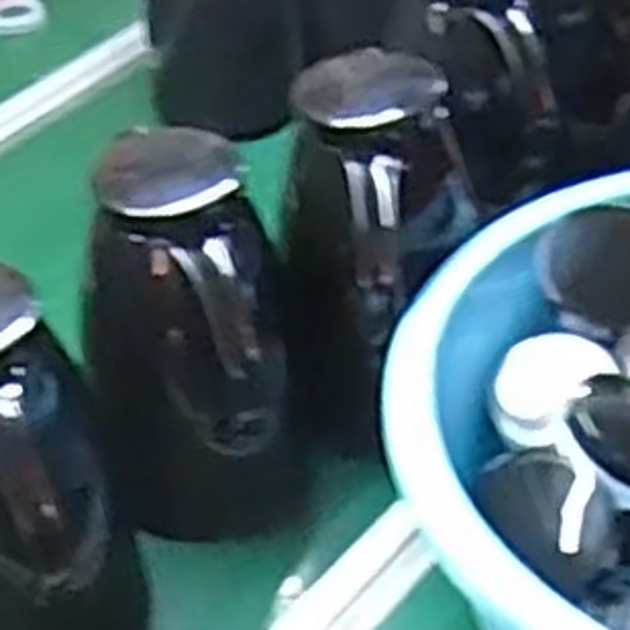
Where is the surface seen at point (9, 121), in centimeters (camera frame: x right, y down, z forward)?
(-25.9, -16.3, 109.5)

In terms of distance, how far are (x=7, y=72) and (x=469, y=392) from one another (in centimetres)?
80.6

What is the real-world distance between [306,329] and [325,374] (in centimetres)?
2.9

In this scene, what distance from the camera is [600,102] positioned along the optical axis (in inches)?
37.35

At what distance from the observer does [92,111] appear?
3.487 feet

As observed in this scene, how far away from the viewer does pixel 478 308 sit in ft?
2.36

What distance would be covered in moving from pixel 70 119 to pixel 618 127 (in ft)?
1.42

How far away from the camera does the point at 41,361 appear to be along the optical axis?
0.59 meters

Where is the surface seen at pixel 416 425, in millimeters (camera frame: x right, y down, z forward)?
(48, 52, 604)

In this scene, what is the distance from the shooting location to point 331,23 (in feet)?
3.62

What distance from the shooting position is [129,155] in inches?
26.82

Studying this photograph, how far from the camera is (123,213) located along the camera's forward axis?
2.089 ft

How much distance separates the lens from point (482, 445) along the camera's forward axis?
0.70 metres

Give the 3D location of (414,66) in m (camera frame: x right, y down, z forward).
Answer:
(0.053, -0.133, 0.714)

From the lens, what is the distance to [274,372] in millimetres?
710
